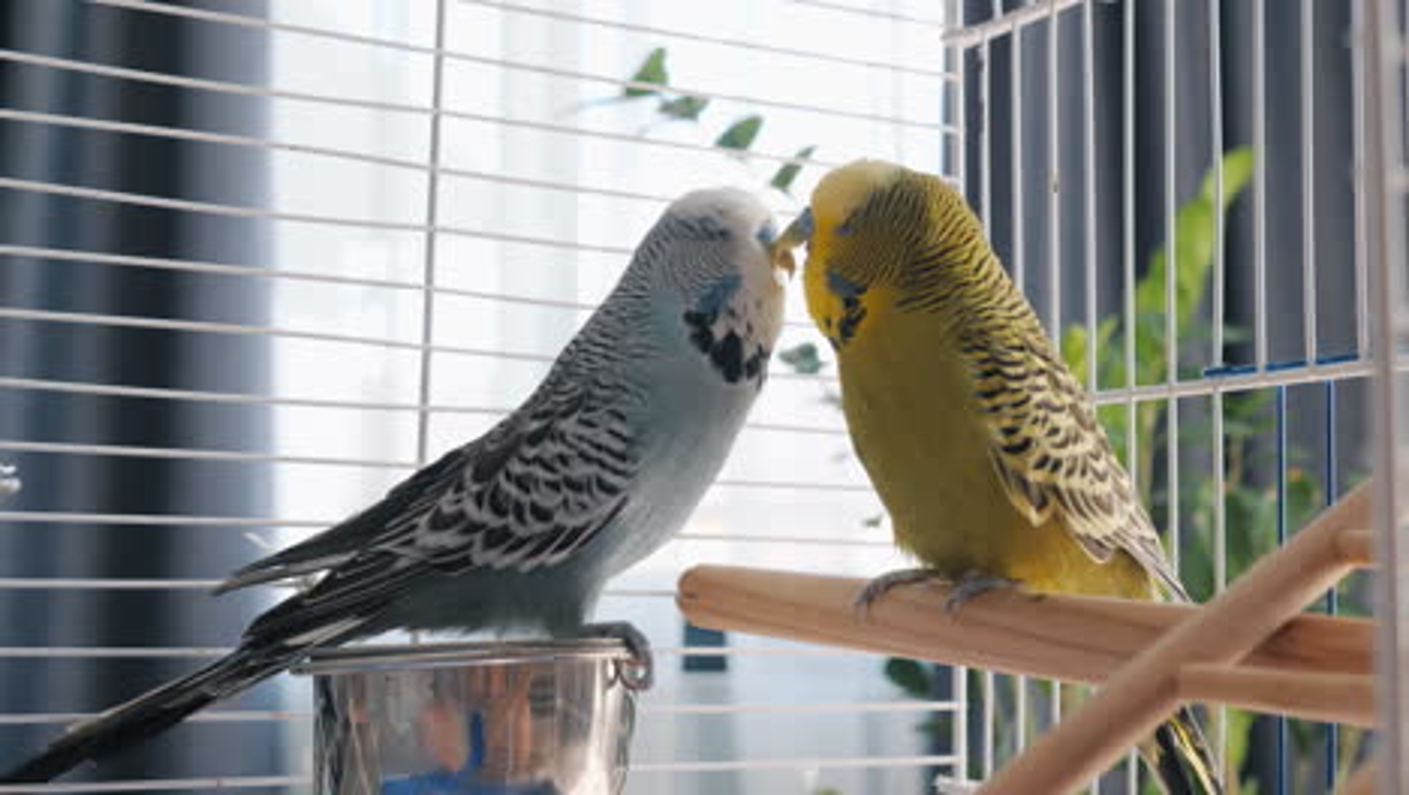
the wooden dowel at (989, 627) camera distance - 47 centimetres
sensor-to-point (639, 456) distance - 56 centimetres
real distance point (838, 269) to the wooden dowel at (989, 627) - 11 centimetres
point-to-point distance point (657, 308)–point (639, 456) - 5 centimetres
point (657, 308) depth from viewpoint - 59 centimetres
point (838, 269) distance to camera - 54 centimetres
